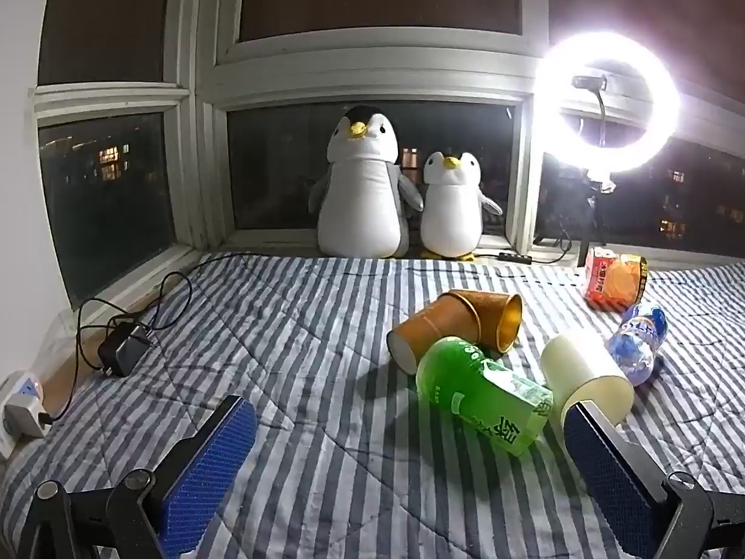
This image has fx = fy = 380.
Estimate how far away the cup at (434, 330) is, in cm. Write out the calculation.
Actual span ≈ 10.4 cm
Edge pixels: (390, 353), (475, 310)
Apparent span = √((475 - 390)² + (353 - 310)²) = 95 px
Distance = focal length · actual span / apparent span = 380 · 10.4 / 95 = 41.6 cm
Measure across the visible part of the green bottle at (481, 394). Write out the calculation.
Actual span ≈ 5.9 cm
Edge pixels: (465, 421), (500, 364)
Apparent span = √((500 - 465)² + (421 - 364)²) = 67 px
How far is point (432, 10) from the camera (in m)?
0.600
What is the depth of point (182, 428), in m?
0.302
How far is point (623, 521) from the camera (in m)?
0.067
